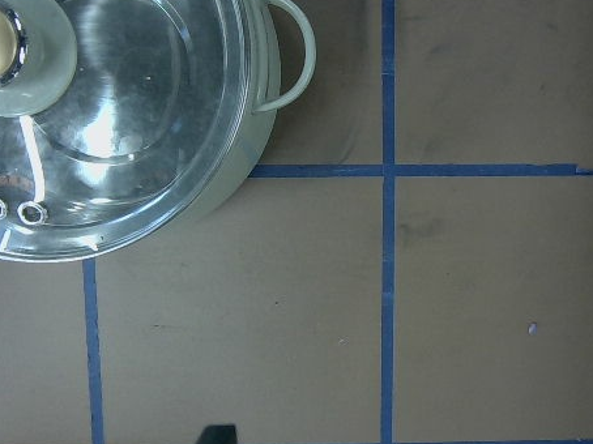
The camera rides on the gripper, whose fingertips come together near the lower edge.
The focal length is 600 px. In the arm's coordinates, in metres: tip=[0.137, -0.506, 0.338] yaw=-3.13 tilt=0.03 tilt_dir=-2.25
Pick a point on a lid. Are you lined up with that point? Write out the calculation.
Lid: pixel (101, 46)
Spot straight below the gripper: (380, 253)
Error right in the image ~ -0.175 m
Error up in the image ~ 0.148 m
Image right, in the arm's axes = (cos(yaw), sin(yaw)) = (cos(-3.13), sin(-3.13)) = (-1.000, -0.012)
Image up, in the arm's axes = (-sin(yaw), cos(yaw)) = (0.012, -1.000)
Move = error right * image right + error up * image up = -0.175 * (-1.000, -0.012) + 0.148 * (0.012, -1.000) = (0.177, -0.146) m
Target = tip + move = (0.137, -0.506) + (0.177, -0.146) = (0.314, -0.652) m
Distance to move = sqrt(0.177**2 + (-0.146)**2) = 0.229 m
Lined up (within 0.02 m)? 0.229 >= 0.02, so no
